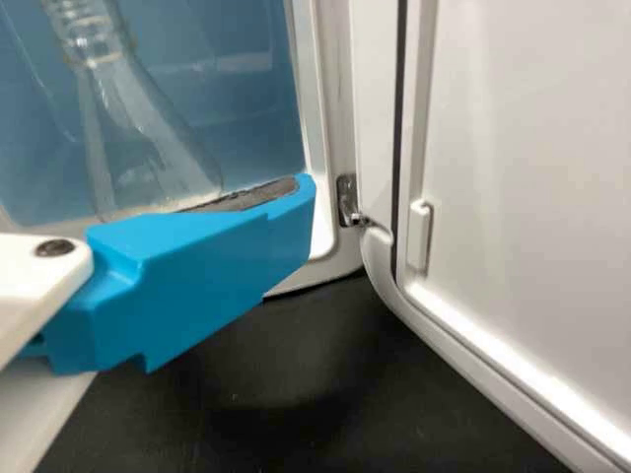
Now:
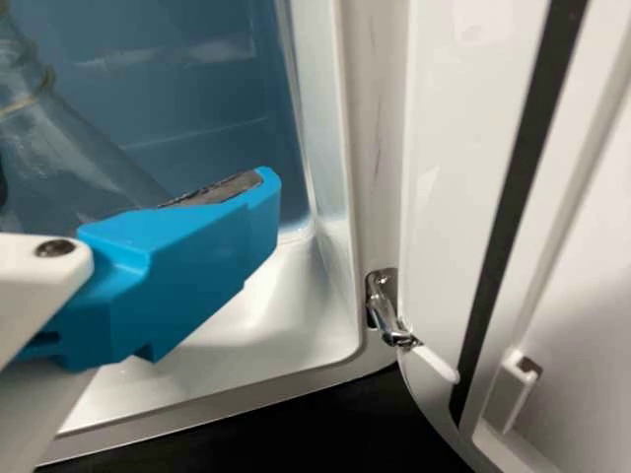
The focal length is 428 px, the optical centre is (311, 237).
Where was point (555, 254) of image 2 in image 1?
[424, 115]
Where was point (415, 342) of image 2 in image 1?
[369, 223]
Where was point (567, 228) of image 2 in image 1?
[426, 94]
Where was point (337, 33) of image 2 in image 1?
[310, 0]
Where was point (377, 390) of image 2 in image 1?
[349, 287]
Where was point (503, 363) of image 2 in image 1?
[410, 206]
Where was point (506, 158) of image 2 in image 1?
[393, 57]
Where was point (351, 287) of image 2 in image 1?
[327, 191]
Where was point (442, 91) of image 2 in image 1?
[363, 27]
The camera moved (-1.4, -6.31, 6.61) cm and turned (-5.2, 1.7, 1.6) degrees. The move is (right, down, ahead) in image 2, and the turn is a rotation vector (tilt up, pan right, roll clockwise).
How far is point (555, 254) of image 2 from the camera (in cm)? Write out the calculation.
Match in image 1: (424, 115)
Lens distortion: small
Without the rotation = (424, 115) rotated by (5.2, -1.7, -1.6) degrees = (410, 70)
Disparity in y = 70 − 254 = -184 px
Pixels from centre = 70 − 237 = -167 px
Depth = (focal length × move down − pixels from centre × move ahead) / disparity = (428 × (-6.31) − (-167) × 6.61) / (-184) = (-2700.68 − (-1103.87)) / (-184) = -1596.81 / (-184) = 8.7 cm
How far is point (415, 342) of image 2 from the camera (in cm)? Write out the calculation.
Match in image 1: (369, 223)
Lens distortion: small
Without the rotation = (369, 223) rotated by (5.2, -1.7, -1.6) degrees = (356, 183)
Disparity in y = 183 − 342 = -159 px
Pixels from centre = 183 − 237 = -54 px
Depth = (focal length × move down − pixels from centre × move ahead) / disparity = (428 × (-6.31) − (-54) × 6.61) / (-159) = (-2700.68 − (-356.94)) / (-159) = -2343.74 / (-159) = 14.7 cm
